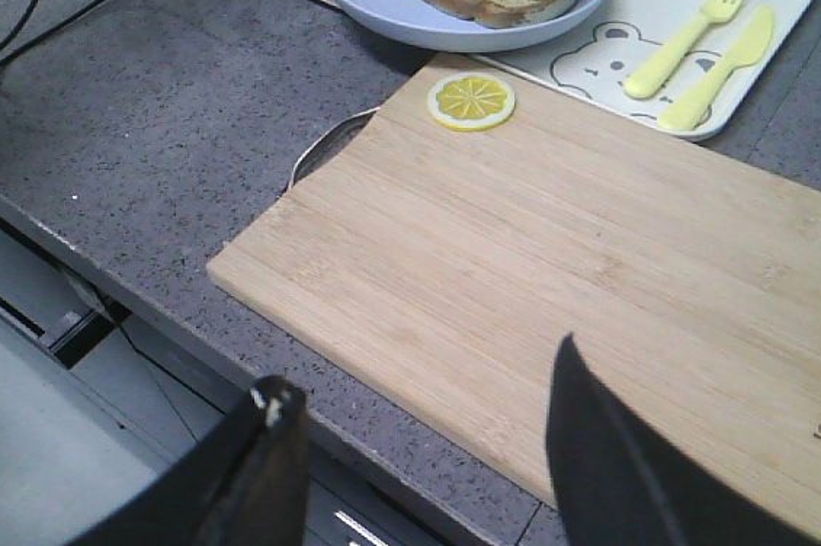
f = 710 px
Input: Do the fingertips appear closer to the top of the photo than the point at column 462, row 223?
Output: No.
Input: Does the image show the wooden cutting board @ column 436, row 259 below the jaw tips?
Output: No.
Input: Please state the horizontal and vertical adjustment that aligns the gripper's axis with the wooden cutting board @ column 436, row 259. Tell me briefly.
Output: Shift 1 cm to the right and 8 cm down.
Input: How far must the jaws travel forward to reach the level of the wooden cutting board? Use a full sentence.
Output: Depth-wise, along the approach, the wooden cutting board lies in front of the fingers by 27 cm.
